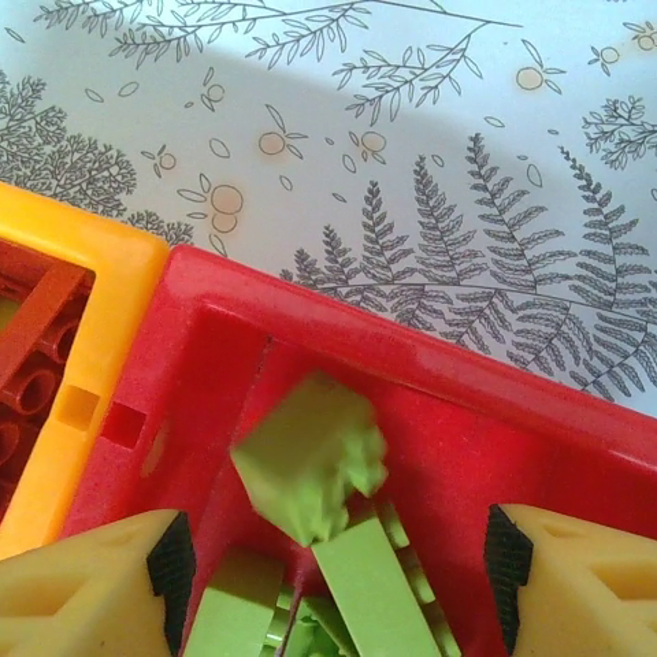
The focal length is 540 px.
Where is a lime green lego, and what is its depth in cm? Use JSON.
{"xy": [318, 448], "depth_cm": 13.9}
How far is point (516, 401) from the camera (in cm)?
9.5
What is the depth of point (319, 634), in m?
0.149
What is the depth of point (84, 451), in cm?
9.7
